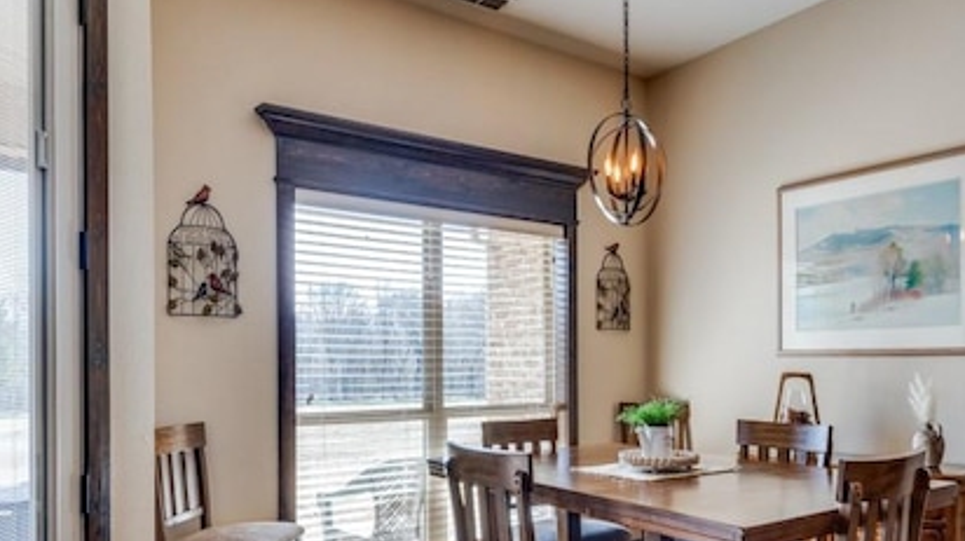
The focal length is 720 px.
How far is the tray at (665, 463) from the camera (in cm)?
249.4
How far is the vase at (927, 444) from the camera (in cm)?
302.1
